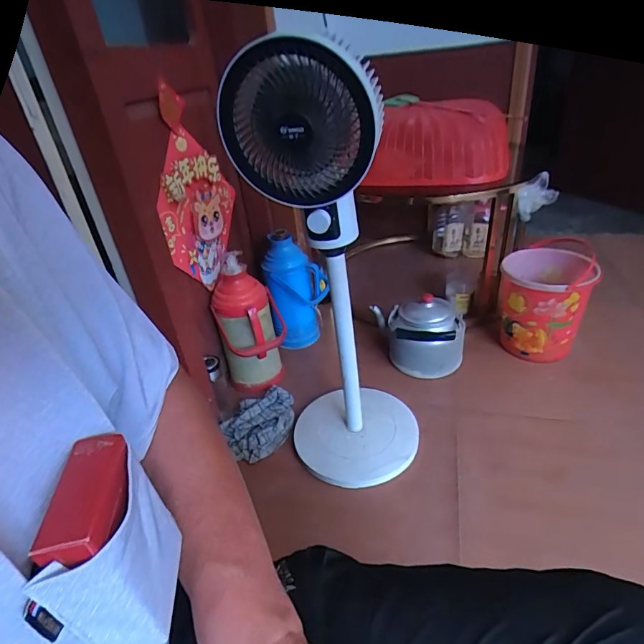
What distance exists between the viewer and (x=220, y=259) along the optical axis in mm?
1144

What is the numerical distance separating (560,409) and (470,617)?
2.979 ft

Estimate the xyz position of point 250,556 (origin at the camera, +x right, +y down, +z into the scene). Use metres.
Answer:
(-0.045, 0.149, 0.269)

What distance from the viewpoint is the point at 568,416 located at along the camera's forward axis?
41.47 inches

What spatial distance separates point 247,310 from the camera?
41.75 inches

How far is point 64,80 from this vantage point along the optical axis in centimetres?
63.3

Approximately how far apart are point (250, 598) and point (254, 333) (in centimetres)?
87.2

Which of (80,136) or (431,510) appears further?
(431,510)

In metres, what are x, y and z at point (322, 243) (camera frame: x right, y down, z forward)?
(0.001, -0.134, 0.726)

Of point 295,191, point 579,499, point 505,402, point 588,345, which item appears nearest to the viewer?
point 295,191

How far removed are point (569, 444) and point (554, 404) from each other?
141 mm

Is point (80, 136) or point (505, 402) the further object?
point (505, 402)

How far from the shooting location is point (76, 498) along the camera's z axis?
0.19 m

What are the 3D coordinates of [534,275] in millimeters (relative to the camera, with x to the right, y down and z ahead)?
(643, -140, 1286)

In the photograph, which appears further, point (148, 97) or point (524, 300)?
point (524, 300)

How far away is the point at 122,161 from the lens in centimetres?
68.9

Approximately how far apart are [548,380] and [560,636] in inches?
39.60

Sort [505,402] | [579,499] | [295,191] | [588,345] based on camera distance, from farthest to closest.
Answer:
[588,345]
[505,402]
[579,499]
[295,191]

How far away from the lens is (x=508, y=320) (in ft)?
4.01

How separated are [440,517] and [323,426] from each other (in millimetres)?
333

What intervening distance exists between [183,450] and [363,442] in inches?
29.03

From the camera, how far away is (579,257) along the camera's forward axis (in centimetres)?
116.1

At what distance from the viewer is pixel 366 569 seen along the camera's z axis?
373mm
